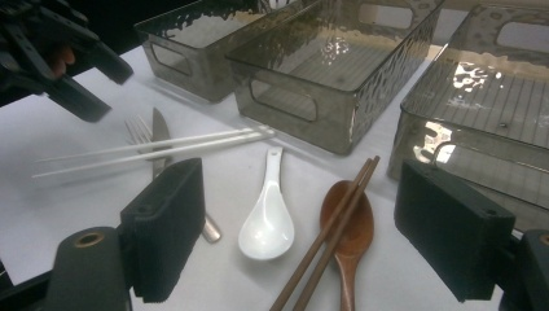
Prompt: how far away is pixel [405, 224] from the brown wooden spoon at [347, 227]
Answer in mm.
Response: The Euclidean distance from the brown wooden spoon at [347, 227] to pixel [405, 224] measures 134 mm.

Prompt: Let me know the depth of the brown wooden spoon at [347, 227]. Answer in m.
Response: The brown wooden spoon at [347, 227] lies at roughly 0.215 m from the camera.

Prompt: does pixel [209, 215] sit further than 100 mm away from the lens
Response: yep

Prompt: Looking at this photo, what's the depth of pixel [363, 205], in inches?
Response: Pixel [363, 205] lies at roughly 8.9 in from the camera.

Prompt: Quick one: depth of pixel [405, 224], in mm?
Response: The camera is separated from pixel [405, 224] by 87 mm.

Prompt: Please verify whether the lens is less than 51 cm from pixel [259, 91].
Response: yep

